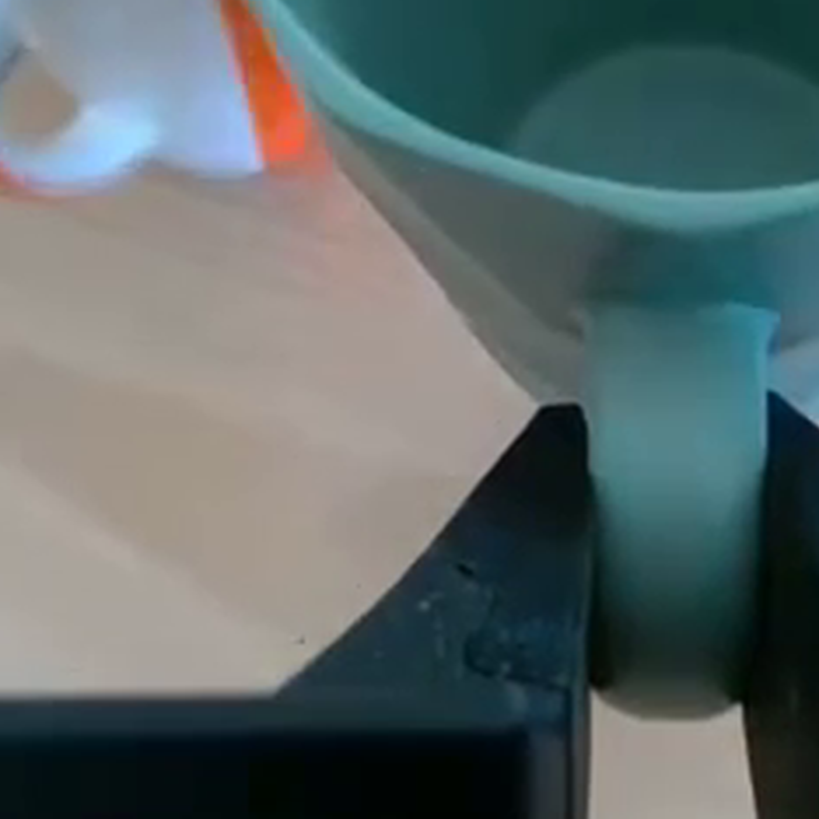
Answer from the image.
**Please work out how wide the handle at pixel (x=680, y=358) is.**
1.2 cm

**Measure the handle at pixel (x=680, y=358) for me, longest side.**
3.2 cm

